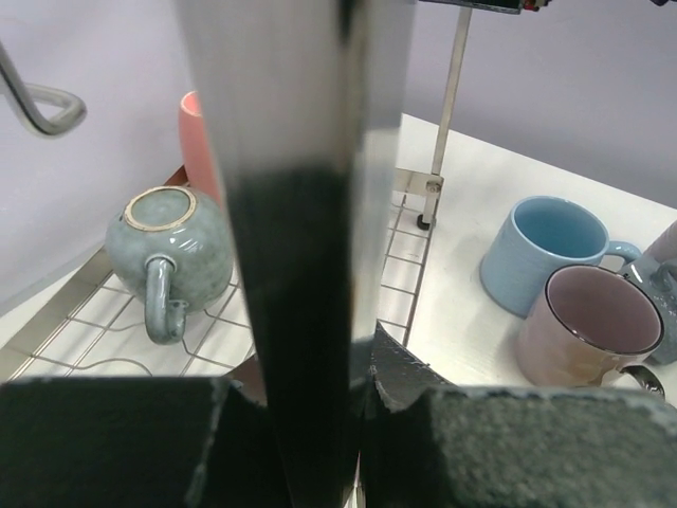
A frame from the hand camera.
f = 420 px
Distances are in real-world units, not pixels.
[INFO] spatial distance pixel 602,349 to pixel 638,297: 8 centimetres
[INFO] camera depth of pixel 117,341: 39 centimetres
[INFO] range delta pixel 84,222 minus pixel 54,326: 7 centimetres
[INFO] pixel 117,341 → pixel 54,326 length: 7 centimetres
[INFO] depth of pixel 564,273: 35 centimetres
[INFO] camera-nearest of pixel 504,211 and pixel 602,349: pixel 602,349
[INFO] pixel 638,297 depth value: 34 centimetres
